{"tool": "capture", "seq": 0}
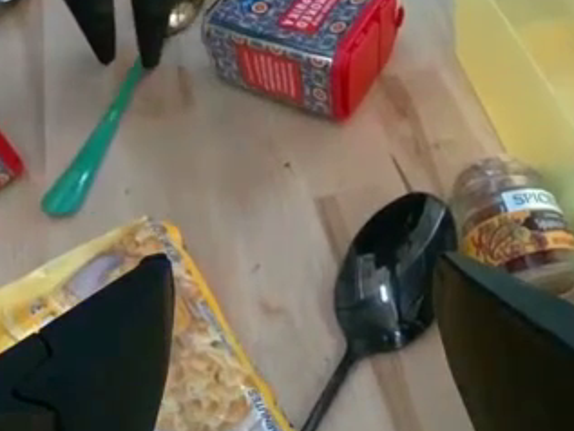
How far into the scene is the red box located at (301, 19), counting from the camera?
28.9 cm

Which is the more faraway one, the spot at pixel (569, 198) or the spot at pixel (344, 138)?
the spot at pixel (344, 138)

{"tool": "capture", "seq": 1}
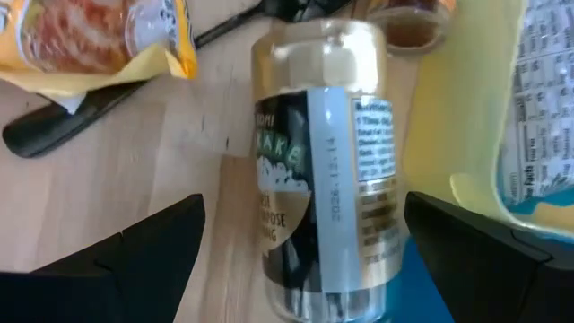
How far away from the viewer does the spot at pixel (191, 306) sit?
14.5 cm

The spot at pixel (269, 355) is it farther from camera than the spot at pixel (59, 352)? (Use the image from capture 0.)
yes

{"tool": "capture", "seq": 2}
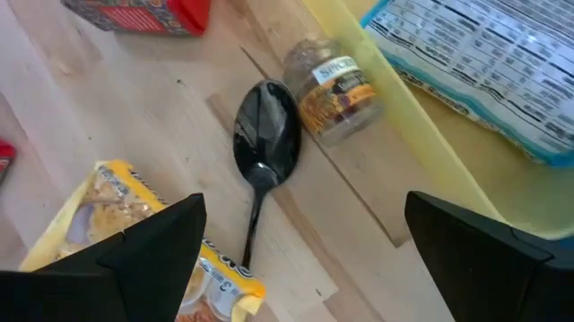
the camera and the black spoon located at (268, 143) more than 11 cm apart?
yes

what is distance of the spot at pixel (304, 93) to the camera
16.0 cm

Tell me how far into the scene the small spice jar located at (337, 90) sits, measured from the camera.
15.1 cm

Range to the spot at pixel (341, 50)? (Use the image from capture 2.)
15.8 cm

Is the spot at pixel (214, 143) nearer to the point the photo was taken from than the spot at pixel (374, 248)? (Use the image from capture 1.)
no

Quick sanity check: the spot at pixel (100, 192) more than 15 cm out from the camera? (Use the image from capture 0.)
yes

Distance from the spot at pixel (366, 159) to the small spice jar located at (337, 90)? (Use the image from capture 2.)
5.6 cm

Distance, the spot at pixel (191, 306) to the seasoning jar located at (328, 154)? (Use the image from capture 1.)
10.7 cm

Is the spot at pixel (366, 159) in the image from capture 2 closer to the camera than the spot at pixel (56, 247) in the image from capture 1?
no

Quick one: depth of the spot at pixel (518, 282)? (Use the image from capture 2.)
6.7 cm

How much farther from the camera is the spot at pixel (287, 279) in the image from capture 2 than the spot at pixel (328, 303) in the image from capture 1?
8.7 cm

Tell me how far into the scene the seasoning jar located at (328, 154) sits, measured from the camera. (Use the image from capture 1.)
9.9 cm

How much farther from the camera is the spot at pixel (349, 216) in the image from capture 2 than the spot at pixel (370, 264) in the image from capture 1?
8.3 cm

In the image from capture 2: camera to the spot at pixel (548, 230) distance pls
11.1 cm

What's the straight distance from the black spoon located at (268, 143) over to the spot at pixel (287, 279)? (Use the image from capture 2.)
8.9 cm

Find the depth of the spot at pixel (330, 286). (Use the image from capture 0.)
26.1 cm

